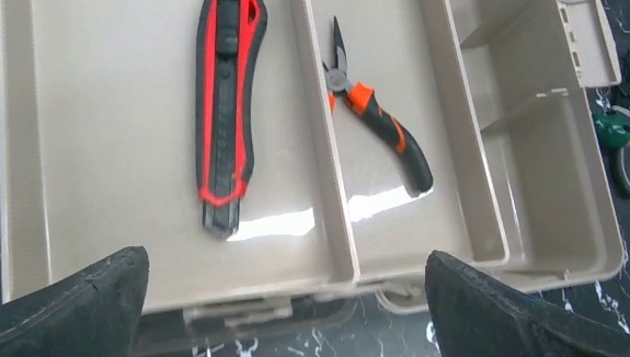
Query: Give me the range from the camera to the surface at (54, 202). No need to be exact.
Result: Estimated at 10 in.
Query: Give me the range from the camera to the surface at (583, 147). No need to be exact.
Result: Estimated at 17 in.
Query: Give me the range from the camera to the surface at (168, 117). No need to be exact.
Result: Estimated at 11 in.
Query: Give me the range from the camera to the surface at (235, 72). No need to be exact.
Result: Estimated at 11 in.
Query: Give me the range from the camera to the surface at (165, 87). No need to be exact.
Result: Estimated at 11 in.
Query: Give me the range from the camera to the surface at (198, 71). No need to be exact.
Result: Estimated at 11 in.
